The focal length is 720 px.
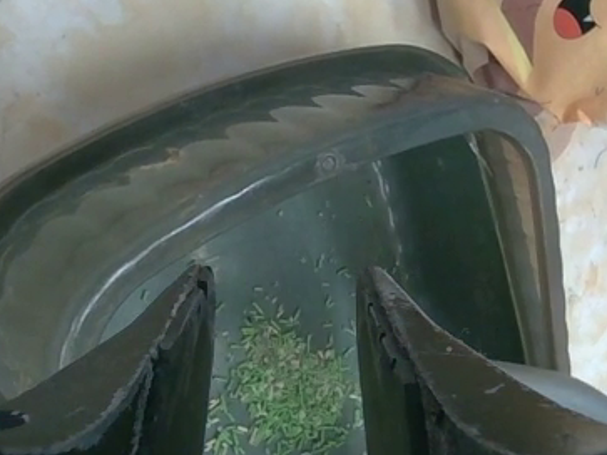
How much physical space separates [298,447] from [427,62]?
8.13 inches

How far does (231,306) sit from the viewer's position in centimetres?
34.8

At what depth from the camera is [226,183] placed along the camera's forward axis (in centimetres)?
21.8

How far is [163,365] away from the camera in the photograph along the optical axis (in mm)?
95

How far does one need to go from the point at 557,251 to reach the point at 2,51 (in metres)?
0.25

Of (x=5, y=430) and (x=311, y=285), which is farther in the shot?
(x=311, y=285)

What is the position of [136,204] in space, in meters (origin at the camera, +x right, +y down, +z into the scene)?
(-0.051, -0.007, 0.219)

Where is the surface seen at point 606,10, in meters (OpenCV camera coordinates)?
(0.139, -0.100, 0.330)

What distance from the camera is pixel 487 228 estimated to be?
0.35 meters

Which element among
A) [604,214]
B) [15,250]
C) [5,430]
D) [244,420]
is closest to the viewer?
[5,430]

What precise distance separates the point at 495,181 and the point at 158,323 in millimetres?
243

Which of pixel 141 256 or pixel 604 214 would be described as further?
pixel 604 214

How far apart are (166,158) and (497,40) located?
209mm

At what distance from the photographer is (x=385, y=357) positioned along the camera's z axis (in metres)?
0.11

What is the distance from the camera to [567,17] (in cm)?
34.1

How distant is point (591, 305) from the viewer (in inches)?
20.56

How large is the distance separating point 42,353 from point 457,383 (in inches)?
5.76

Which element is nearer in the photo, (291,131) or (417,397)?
(417,397)

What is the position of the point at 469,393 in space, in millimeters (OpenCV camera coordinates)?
(19, 19, 86)

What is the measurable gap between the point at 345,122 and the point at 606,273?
357mm

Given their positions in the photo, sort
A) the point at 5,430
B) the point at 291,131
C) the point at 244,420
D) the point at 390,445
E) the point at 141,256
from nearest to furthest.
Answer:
the point at 5,430, the point at 390,445, the point at 141,256, the point at 291,131, the point at 244,420

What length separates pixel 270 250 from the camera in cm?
35.9

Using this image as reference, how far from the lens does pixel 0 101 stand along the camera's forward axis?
0.28 metres
